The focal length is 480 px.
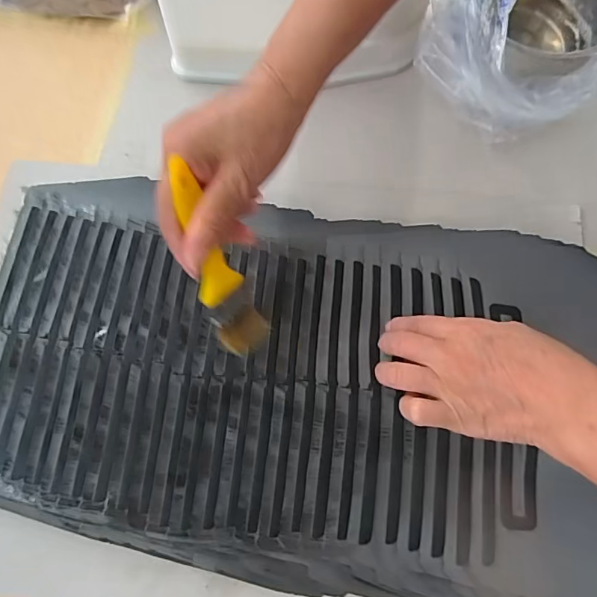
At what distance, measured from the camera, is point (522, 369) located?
302 millimetres

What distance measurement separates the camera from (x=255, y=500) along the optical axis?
0.36 meters

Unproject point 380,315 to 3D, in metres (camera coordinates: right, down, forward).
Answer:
(0.071, 0.015, 0.415)

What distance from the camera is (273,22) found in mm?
429

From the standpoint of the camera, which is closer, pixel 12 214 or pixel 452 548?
pixel 452 548

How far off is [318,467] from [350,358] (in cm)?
9.0

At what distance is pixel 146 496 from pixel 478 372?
0.26 m

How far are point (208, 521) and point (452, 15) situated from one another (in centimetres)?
49.2

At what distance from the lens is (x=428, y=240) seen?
0.43 m

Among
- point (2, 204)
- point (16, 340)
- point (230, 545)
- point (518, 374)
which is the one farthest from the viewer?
point (2, 204)

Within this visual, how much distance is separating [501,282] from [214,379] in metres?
0.26

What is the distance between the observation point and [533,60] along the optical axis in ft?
1.41

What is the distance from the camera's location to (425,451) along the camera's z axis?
1.225 ft

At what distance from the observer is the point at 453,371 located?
320 millimetres

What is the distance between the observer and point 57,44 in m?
0.50

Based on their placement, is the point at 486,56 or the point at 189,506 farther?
the point at 486,56

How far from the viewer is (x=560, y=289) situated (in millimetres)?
412

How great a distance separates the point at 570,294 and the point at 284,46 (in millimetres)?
309

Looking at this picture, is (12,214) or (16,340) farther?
(12,214)

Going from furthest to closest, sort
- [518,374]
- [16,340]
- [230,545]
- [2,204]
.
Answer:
1. [2,204]
2. [16,340]
3. [230,545]
4. [518,374]

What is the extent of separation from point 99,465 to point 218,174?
0.24 m

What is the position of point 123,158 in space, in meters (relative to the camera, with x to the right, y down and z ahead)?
(-0.170, -0.136, 0.465)

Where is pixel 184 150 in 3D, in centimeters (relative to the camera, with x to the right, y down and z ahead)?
(-6.8, -8.8, 28.6)
